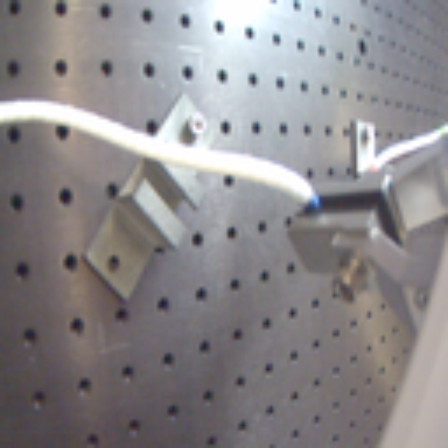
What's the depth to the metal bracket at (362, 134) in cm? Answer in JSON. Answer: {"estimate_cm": 30.1}
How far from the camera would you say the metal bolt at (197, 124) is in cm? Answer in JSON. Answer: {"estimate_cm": 20.5}
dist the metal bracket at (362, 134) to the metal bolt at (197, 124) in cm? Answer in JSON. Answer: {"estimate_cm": 16.5}
